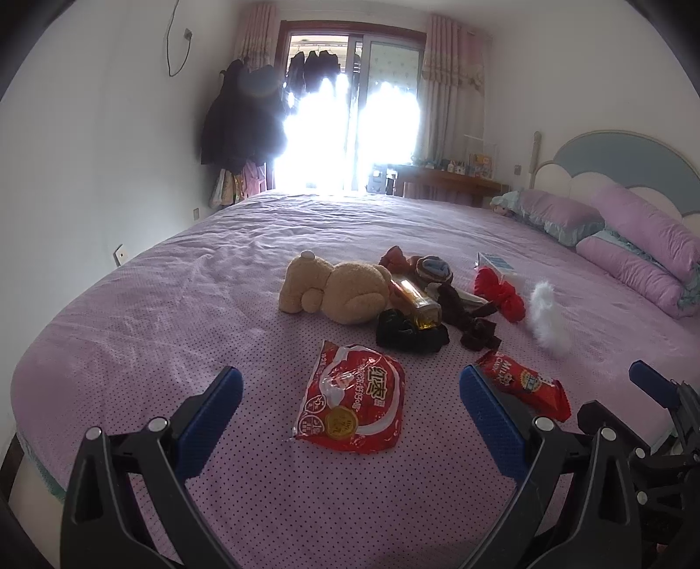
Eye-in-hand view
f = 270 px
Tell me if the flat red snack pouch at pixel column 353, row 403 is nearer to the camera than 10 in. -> Yes
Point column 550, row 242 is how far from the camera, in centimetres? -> 99 cm
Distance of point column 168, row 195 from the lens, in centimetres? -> 141 cm
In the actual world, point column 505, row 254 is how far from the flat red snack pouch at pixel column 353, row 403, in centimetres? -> 68 cm
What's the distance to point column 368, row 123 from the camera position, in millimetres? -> 2372 mm
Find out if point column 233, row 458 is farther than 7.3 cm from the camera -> Yes
